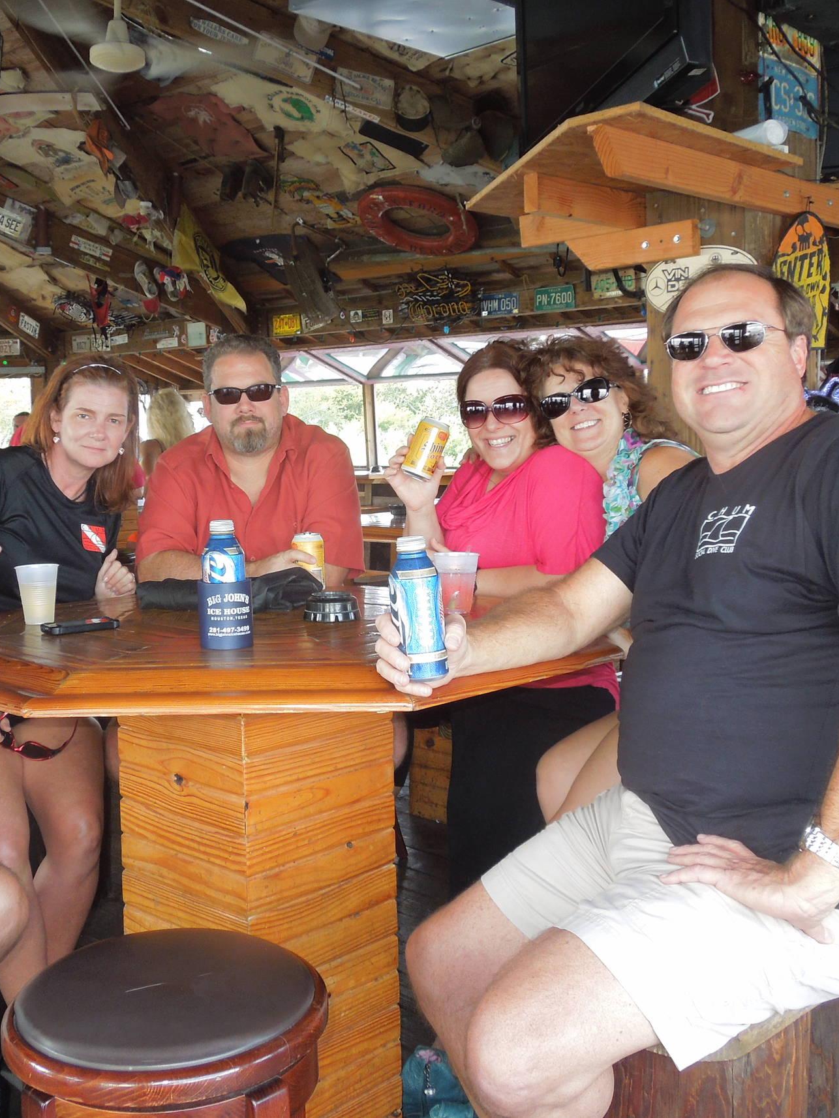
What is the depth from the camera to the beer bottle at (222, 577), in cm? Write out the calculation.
Opposite edges: (225, 519), (225, 649)
True size across the line of sight ≈ 19.8 cm
Size in pixels = 649 − 519 = 130 px
Focal length ≈ 1180 px
Depth = focal length × true size / size in pixels = 1180 × 19.8 / 130 = 179.7 cm
